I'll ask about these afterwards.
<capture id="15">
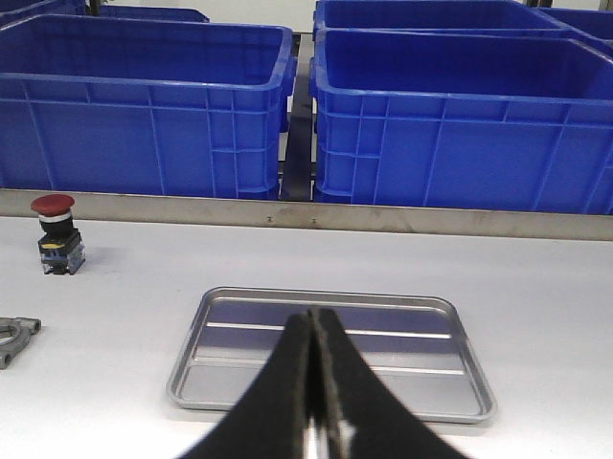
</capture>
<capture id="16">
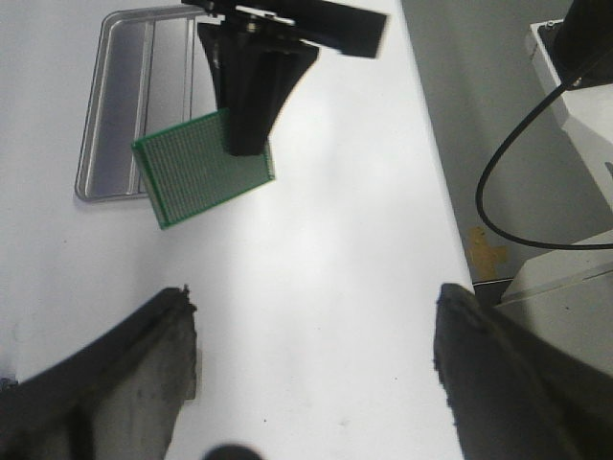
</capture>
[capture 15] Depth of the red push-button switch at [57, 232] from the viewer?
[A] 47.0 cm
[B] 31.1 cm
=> A
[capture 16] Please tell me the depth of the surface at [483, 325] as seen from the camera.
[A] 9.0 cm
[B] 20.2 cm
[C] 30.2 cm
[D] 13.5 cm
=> A
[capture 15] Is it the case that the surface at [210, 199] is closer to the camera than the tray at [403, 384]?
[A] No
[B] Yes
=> A
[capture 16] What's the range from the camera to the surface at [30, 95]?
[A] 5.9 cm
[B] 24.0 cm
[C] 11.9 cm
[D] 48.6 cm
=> D
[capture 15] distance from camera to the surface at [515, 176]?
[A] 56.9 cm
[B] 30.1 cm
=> A
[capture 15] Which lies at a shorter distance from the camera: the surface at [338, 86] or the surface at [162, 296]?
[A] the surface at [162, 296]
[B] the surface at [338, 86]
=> A
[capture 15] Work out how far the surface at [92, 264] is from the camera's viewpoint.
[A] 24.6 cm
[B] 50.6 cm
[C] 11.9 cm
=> B
